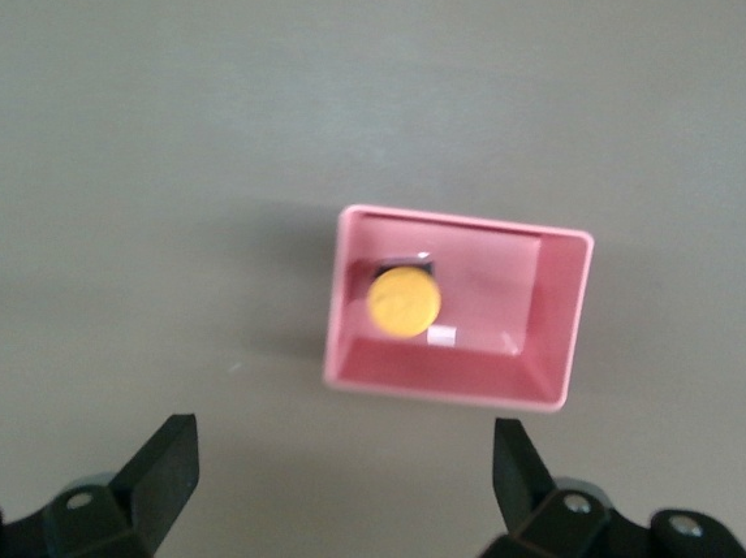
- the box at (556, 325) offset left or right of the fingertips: Right 121 millimeters
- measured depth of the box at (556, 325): 316 millimeters
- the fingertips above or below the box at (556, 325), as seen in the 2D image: Below
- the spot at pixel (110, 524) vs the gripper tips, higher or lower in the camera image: Lower
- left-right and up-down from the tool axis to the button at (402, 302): Right 22 millimeters and up 17 millimeters
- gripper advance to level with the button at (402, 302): 113 millimeters
